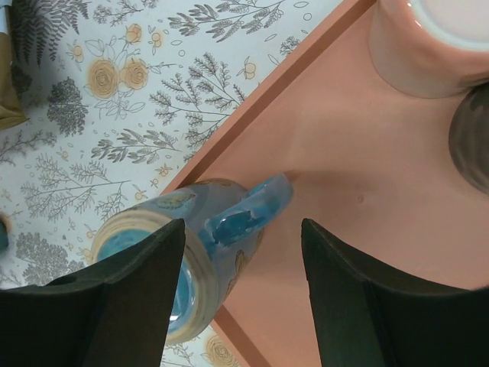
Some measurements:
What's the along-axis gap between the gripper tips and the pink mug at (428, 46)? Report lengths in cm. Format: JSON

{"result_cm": 5.2}

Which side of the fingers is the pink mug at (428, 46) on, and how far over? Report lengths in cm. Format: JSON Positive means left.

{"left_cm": -8.3}

